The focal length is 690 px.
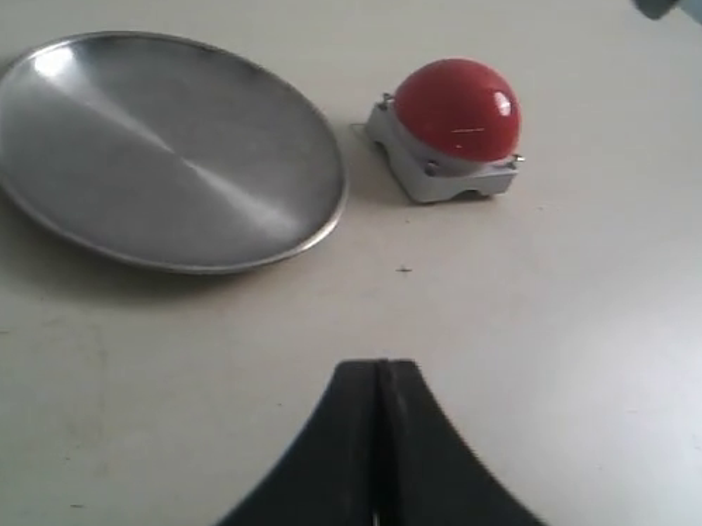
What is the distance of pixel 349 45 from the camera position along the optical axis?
533mm

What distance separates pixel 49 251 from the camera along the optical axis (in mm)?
313

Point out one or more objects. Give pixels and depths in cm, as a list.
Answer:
- plate (159, 152): 37.6 cm

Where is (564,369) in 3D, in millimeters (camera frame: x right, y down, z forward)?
(114, 56, 369)

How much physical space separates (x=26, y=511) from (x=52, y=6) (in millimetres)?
324

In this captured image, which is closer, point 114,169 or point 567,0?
point 114,169

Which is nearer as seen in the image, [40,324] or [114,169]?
[40,324]

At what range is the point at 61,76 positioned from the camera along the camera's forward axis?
0.38 meters

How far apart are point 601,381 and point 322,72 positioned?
28.1 cm

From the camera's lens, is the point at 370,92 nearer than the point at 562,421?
No

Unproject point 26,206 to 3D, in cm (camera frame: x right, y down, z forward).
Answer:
(-14.2, -2.5, 31.0)

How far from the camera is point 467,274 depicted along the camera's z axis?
1.291ft

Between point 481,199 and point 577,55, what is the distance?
304 mm

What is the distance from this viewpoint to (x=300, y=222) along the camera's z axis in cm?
36.6

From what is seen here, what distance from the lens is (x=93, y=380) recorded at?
0.913ft

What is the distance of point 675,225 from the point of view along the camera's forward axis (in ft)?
1.66

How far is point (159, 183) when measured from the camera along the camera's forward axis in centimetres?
36.1

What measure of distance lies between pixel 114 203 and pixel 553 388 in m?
0.24
